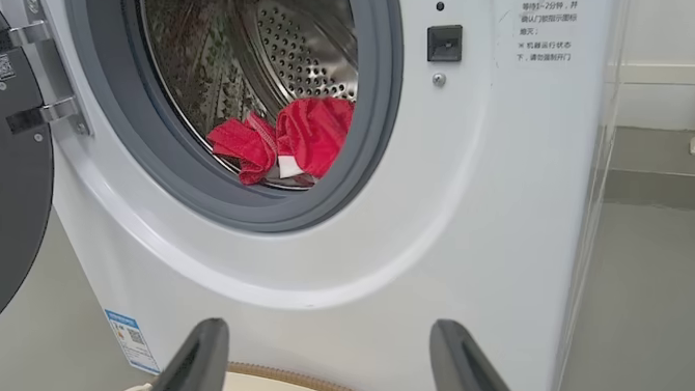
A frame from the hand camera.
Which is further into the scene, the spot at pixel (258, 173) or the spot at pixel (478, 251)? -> the spot at pixel (258, 173)
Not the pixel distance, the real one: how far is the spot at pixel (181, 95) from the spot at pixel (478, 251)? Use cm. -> 42 cm
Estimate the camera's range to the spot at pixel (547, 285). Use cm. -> 38 cm
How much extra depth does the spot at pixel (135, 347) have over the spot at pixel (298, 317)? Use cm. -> 21 cm
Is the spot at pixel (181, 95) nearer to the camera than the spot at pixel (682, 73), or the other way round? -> the spot at pixel (181, 95)
